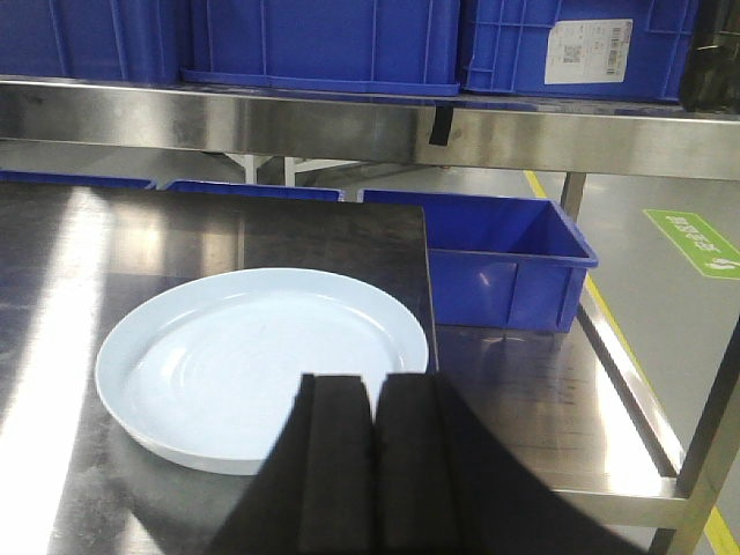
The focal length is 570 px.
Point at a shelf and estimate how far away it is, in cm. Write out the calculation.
Pixel: (288, 123)
Edges: (368, 160), (371, 103)
Size in the image = √((371 − 368)² + (160 − 103)²) = 57 px
Physical size ≈ 5.7 cm
Depth = focal length × physical size / size in the image = 570 × 5.7 / 57 = 57.0 cm
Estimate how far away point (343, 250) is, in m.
0.51
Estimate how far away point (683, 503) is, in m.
0.76
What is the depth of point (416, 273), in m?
0.47
